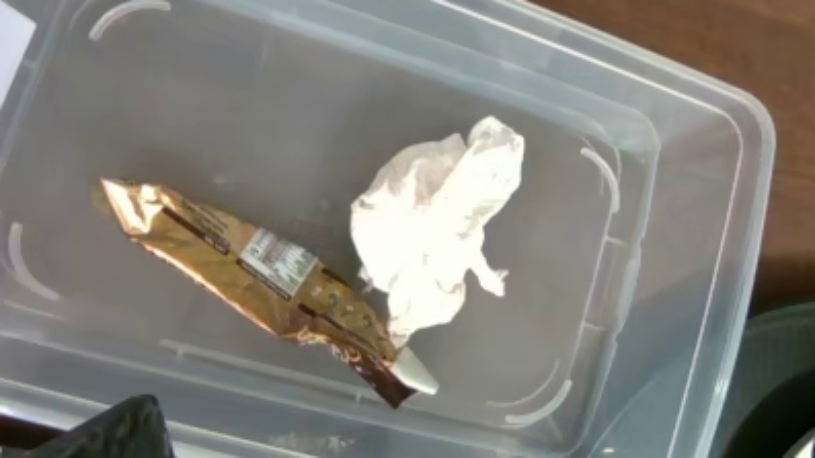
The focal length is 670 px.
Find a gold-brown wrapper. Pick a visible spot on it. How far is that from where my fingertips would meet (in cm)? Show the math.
Where the fingertips would meet: pixel (491, 428), depth ≈ 9.5 cm
Gold-brown wrapper: pixel (257, 270), depth ≈ 29.7 cm
Forward = object depth - fingertip depth = 29.7 - 9.5 = 20.2 cm
Right of the fingertips ≈ -10.6 cm
Down from the fingertips ≈ 0.1 cm
Straight-line distance = √(forward² + right² + down²) = √(20.2² + (-10.6)² + 0.1²) = 22.8 cm
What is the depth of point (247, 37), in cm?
32.9
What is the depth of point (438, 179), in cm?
30.2
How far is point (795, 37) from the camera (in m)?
0.403
